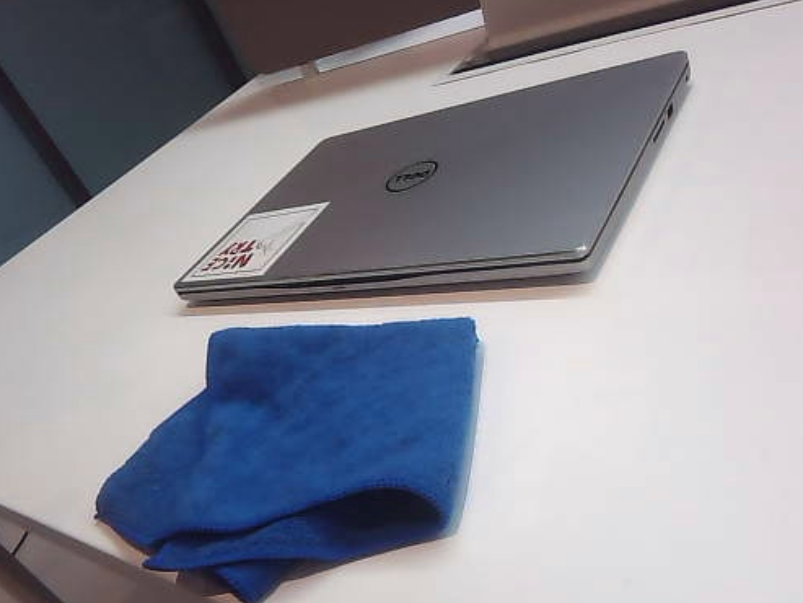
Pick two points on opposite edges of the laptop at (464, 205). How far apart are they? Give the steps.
True size ≈ 33.5 cm
Edge pixels: (182, 275), (651, 160)
Size in pixels = √((651 − 182)² + (275 − 160)²) = 483 px
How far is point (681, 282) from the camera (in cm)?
33.6
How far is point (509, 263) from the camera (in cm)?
38.2
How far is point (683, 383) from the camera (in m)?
0.29
